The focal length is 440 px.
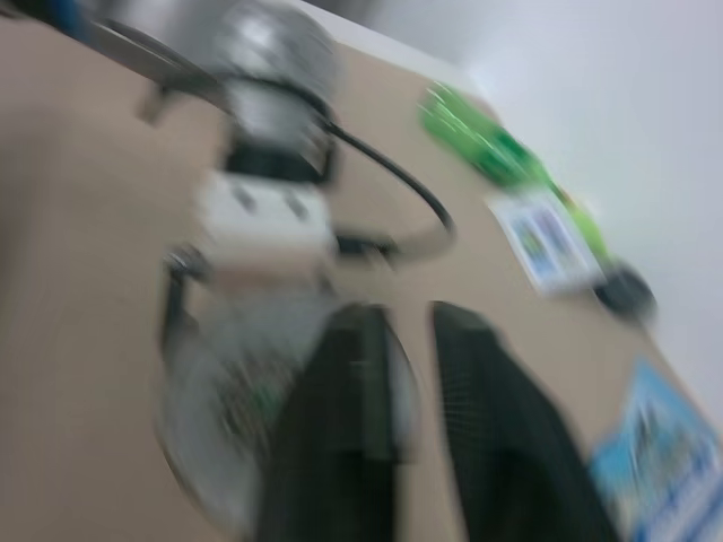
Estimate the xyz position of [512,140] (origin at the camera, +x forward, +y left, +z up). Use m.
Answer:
(0.560, -0.189, 0.169)

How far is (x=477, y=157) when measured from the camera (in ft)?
1.868

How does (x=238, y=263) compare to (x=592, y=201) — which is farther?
(x=592, y=201)

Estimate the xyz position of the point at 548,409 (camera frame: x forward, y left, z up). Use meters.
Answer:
(0.068, -0.029, -0.021)

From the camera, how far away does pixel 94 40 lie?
7.90 inches

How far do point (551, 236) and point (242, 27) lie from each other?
41.6 cm

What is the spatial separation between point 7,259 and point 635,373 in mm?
530

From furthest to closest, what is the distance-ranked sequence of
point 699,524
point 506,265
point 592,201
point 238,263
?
point 592,201
point 506,265
point 699,524
point 238,263

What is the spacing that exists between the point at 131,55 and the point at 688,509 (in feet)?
1.534

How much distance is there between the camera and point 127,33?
19.5cm

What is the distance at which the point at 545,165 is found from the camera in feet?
2.156

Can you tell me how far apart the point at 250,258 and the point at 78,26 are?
0.151 meters

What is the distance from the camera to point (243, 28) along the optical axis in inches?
7.71

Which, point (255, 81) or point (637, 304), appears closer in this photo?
point (255, 81)

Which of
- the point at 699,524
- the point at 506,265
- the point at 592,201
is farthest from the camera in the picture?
the point at 592,201

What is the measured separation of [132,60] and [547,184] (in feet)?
1.656

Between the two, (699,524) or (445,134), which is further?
(445,134)

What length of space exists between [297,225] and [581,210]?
0.526 metres

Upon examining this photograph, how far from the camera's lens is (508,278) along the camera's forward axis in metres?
0.451

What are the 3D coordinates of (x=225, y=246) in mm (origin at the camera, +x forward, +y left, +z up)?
(147, 46, 9)

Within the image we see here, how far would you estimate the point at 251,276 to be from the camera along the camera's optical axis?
0.154 metres

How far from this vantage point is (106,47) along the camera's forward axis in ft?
0.662

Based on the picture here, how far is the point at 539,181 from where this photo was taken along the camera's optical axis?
1.862 ft
